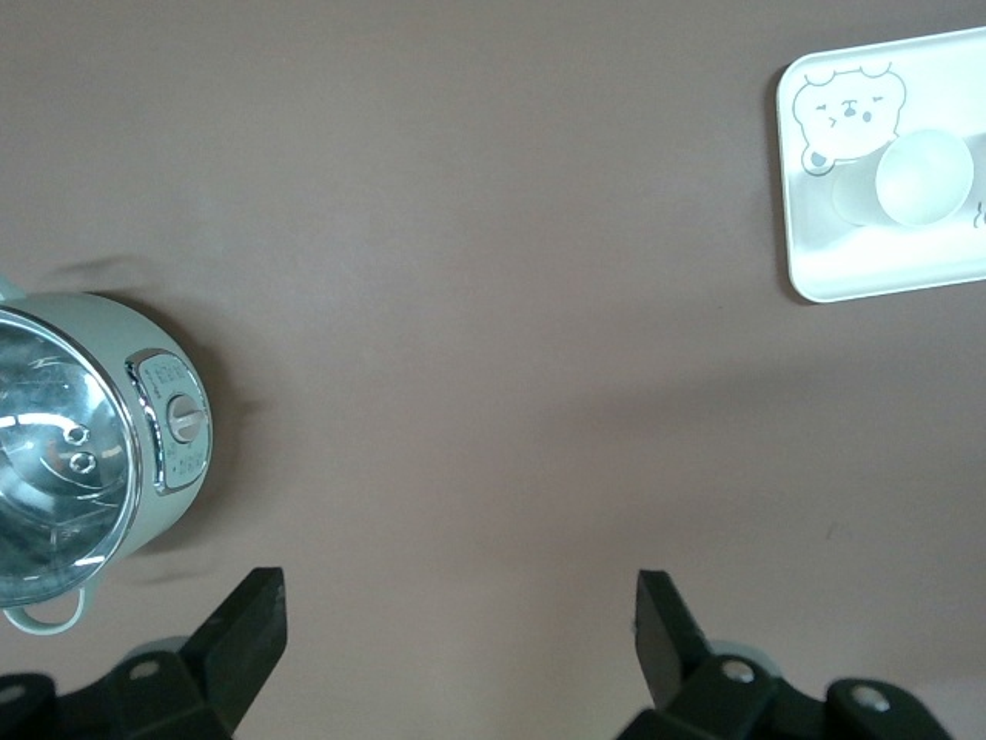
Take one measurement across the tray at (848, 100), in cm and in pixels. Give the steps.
Real size ≈ 22.1 cm
Opposite edges: (879, 44), (897, 290)
Size in pixels = √((897 - 879)² + (290 - 44)²) = 247 px
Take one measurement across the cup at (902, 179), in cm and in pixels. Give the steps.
Real size ≈ 7.0 cm
Opposite edges: (902, 136), (902, 225)
Size in pixels = 225 - 136 = 89 px
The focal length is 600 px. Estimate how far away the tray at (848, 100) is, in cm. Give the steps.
Depth = focal length × real size / size in pixels = 600 × 22.1 / 247 = 53.7 cm
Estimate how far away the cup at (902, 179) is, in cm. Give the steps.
Depth = focal length × real size / size in pixels = 600 × 7.0 / 89 = 47.2 cm
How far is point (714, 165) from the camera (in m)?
0.549
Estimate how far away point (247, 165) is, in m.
0.547
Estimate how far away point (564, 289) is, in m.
0.565
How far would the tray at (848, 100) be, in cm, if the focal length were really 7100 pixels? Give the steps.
Depth = focal length × real size / size in pixels = 7100 × 22.1 / 247 = 635.3 cm
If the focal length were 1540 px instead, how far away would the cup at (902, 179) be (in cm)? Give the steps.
Depth = focal length × real size / size in pixels = 1540 × 7.0 / 89 = 121.1 cm
